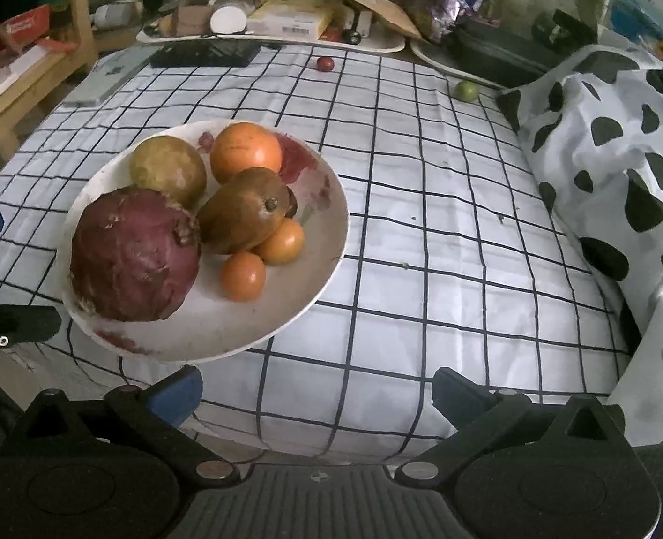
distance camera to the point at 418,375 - 20.2 cm.
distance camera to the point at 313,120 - 32.5 cm.
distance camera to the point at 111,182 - 23.0 cm.
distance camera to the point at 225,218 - 18.4 cm.
